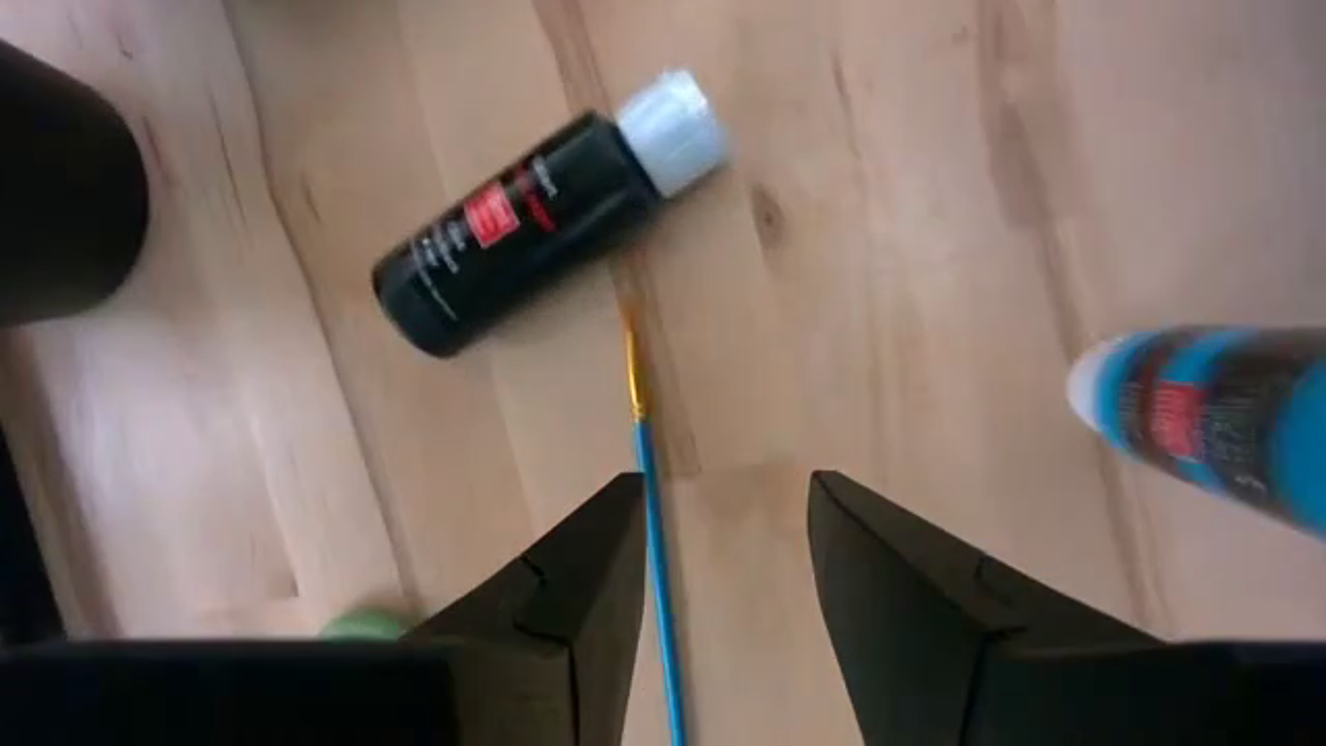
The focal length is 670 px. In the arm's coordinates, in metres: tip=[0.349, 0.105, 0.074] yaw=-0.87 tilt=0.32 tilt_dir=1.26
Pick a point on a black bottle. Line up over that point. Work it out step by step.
Black bottle: pixel (595, 177)
Going straight down, the gripper lands at: (757, 423)
Offset right in the image ≈ -0.038 m
Offset up in the image ≈ 0.065 m
Image right, in the arm's axes = (cos(yaw), sin(yaw)) = (cos(-0.87), sin(-0.87)) = (0.645, -0.764)
Image up, in the arm's axes = (-sin(yaw), cos(yaw)) = (0.764, 0.645)
Move = offset right · image right + offset up · image up = -0.038 · (0.645, -0.764) + 0.065 · (0.764, 0.645) = (0.025, 0.071) m
Target = tip + move = (0.349, 0.105) + (0.025, 0.071) = (0.374, 0.176) m
Length of the move = √(0.025² + 0.071²) = 0.075 m
Lined up already (within 0.02 m)? 0.075 ≥ 0.02, so no
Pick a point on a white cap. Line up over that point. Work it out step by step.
White cap: pixel (670, 125)
Going straight down, the gripper lands at: (757, 423)
Offset right in the image ≈ -0.020 m
Offset up in the image ≈ 0.077 m
Image right, in the arm's axes = (cos(yaw), sin(yaw)) = (cos(-0.87), sin(-0.87)) = (0.645, -0.764)
Image up, in the arm's axes = (-sin(yaw), cos(yaw)) = (0.764, 0.645)
Move = offset right · image right + offset up · image up = -0.020 · (0.645, -0.764) + 0.077 · (0.764, 0.645) = (0.046, 0.065) m
Target = tip + move = (0.349, 0.105) + (0.046, 0.065) = (0.395, 0.170) m
Length of the move = √(0.046² + 0.065²) = 0.080 m
Lined up already (within 0.02 m)? 0.080 ≥ 0.02, so no
